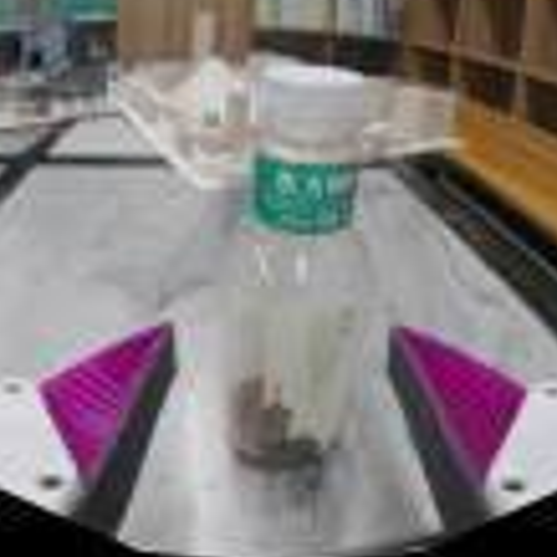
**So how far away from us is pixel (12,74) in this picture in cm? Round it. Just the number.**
74

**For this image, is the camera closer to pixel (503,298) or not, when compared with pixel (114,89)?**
Yes

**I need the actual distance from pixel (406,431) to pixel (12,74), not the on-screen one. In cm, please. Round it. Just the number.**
94

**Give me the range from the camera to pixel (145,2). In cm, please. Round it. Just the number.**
195

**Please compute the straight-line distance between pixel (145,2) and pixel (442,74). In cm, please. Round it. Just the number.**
178

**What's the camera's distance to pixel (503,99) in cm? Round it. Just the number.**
198

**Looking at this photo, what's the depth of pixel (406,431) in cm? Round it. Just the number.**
27

